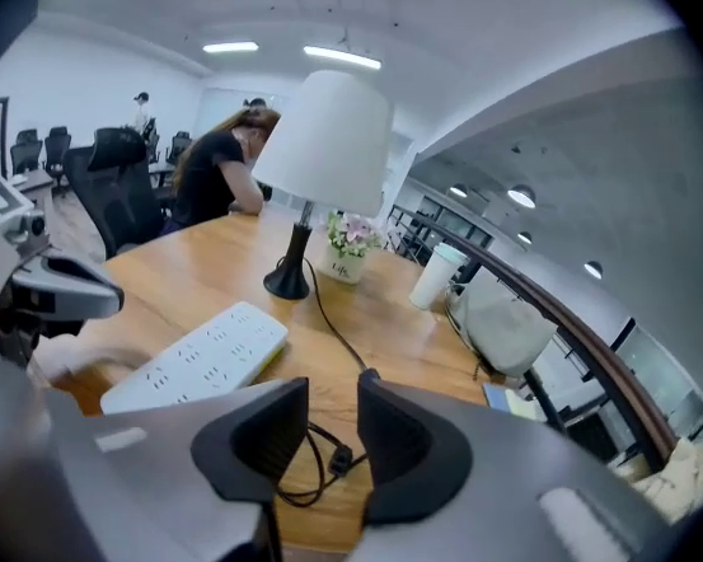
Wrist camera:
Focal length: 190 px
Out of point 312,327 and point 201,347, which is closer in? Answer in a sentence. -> Point 312,327 and point 201,347 differ in depth, and the closer of them is point 201,347.
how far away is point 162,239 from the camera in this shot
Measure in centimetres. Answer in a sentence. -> From the viewpoint of this photo, point 162,239 is 32.4 centimeters away.
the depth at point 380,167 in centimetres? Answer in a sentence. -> The picture puts point 380,167 at a depth of 23.7 centimeters.
